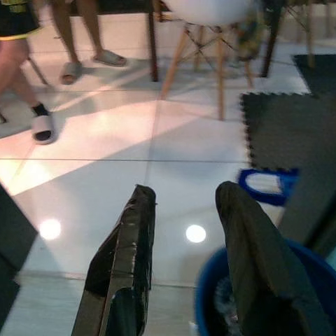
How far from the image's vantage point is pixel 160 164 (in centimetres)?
114.1

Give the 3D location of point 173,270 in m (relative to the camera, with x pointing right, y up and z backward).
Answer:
(0.018, -0.302, -0.844)

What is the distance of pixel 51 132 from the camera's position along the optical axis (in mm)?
1255

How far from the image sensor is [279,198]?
992 millimetres

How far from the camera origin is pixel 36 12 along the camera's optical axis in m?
1.04

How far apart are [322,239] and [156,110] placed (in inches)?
38.59

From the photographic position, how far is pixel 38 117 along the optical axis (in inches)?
50.15

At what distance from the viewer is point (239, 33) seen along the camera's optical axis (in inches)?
45.17

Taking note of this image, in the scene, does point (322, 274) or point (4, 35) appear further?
point (4, 35)

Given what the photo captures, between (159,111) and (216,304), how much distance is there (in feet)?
3.21

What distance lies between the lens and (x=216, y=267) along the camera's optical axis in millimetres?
598

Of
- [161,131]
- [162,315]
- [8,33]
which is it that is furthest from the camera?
[161,131]

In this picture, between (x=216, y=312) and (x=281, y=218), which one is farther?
(x=281, y=218)

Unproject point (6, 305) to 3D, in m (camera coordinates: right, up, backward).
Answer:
(-0.444, -0.377, -0.770)

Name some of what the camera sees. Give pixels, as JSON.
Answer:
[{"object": "bucket", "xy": [323, 293]}]

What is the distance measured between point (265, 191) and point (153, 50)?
0.91 m

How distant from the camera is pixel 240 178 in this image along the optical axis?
3.501 feet

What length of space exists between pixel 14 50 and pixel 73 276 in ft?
2.61
